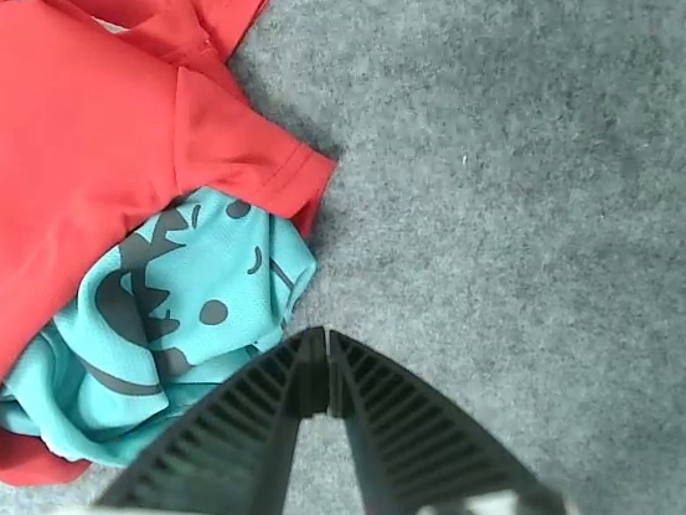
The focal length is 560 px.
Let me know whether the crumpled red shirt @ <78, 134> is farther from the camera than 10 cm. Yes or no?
Yes.
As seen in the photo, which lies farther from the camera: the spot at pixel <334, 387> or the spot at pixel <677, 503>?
The spot at pixel <677, 503>.
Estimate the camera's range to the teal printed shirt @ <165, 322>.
Approximately 21.0 cm.
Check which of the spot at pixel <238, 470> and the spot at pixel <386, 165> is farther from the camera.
The spot at pixel <386, 165>.
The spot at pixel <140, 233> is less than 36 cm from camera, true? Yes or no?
Yes.
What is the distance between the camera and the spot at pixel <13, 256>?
Approximately 19.8 cm.
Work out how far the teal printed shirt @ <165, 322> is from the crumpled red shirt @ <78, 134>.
Approximately 7.2 cm.
